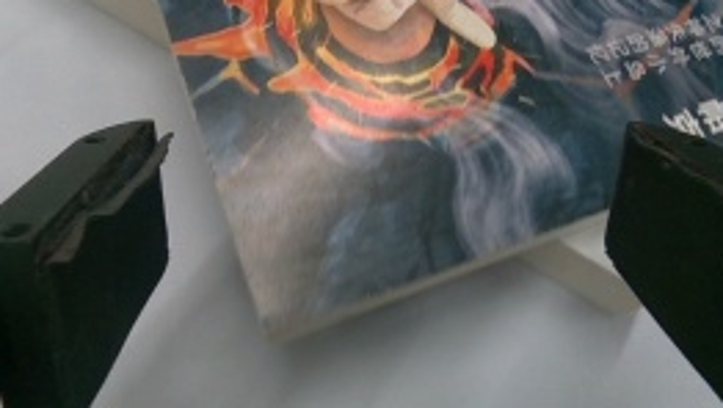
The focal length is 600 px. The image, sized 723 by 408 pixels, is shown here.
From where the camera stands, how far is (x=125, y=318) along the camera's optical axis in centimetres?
8.6

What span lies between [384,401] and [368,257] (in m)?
0.033

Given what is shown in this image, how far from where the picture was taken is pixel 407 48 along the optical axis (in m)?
0.130

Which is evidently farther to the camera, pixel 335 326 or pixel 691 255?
pixel 335 326

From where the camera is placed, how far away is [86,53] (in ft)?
0.479

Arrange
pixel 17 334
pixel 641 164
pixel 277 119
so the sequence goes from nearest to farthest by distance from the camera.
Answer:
1. pixel 17 334
2. pixel 641 164
3. pixel 277 119

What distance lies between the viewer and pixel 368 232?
0.114m

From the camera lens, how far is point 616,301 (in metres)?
0.133

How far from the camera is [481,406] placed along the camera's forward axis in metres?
0.127

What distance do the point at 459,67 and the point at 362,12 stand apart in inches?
0.99

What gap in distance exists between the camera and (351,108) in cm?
12.3

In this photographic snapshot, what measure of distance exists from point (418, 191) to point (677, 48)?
7.6 cm

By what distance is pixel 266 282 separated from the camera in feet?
0.359

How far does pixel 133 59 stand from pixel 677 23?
0.134 metres

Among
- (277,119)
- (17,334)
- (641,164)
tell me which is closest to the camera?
(17,334)

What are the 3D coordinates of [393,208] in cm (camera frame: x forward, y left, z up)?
(11.6, -0.6, -0.1)

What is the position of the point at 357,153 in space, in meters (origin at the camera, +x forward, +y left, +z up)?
(0.119, 0.001, 0.010)

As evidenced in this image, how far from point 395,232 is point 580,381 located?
0.055 meters

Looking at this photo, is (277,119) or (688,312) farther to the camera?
(277,119)

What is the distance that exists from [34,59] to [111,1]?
0.078 feet

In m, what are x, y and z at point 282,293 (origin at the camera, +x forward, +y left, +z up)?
(0.109, 0.014, -0.016)

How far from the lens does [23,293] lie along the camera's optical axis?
6.6cm

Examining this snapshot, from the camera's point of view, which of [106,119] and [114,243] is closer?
[114,243]
